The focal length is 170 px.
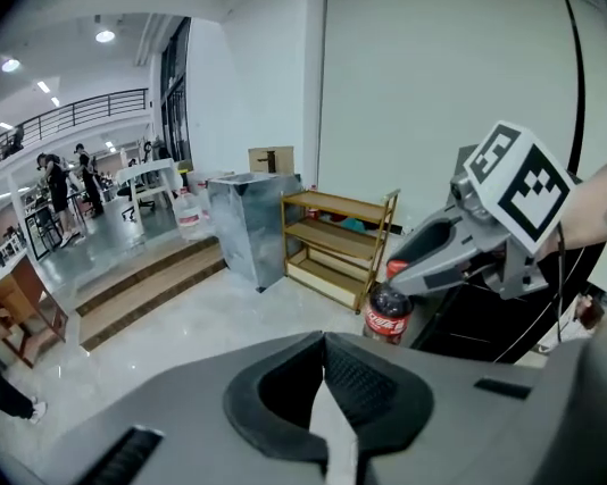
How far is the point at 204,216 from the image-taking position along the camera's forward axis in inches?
68.15

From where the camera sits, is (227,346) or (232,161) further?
(232,161)

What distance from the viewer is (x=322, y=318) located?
1098 mm

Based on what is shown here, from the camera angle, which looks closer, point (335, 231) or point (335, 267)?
point (335, 231)

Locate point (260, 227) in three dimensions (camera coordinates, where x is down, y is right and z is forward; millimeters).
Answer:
(-98, -282, 1131)

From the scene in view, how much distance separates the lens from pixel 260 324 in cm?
107.4

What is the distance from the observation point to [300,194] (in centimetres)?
121.8

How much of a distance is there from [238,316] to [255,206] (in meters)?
0.757

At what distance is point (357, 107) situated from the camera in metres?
0.992

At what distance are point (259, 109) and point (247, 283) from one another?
59.90 inches

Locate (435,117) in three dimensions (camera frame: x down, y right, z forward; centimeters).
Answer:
(-76.5, 77.1, 72.5)

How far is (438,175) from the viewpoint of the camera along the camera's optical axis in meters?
0.860

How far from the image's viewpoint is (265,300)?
126.0 cm

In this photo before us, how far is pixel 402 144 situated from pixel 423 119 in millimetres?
207

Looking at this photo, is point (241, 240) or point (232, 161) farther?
point (232, 161)

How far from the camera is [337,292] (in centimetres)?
114.2

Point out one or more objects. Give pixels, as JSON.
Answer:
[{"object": "black fridge", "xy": [476, 324]}]

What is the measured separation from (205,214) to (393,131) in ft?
6.152
